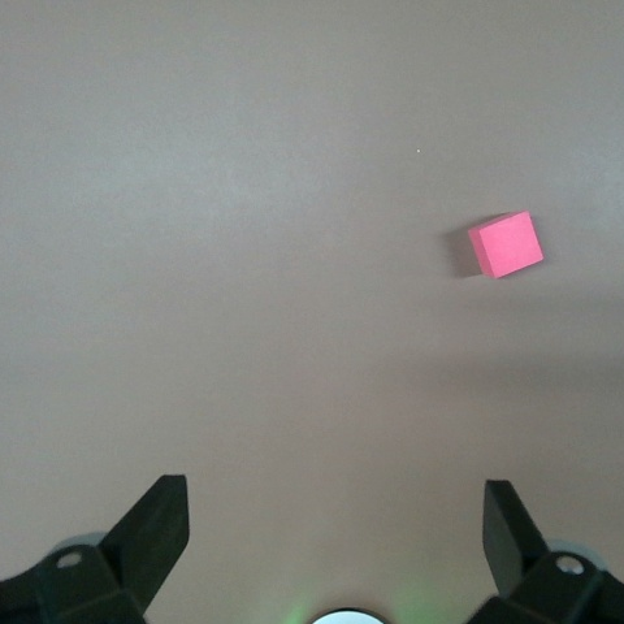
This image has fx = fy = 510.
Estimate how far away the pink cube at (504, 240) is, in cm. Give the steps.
Actual size ≈ 6.2 cm
Edge pixels: (497, 218), (515, 270)
Apparent size = √((515 − 497)² + (270 − 218)²) = 55 px
Distance from the camera = focal length × actual size ÷ apparent size = 510 × 6.2 ÷ 55 = 57.5 cm
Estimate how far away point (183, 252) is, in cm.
62.8
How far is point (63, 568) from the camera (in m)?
0.101
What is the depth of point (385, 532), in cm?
69.6
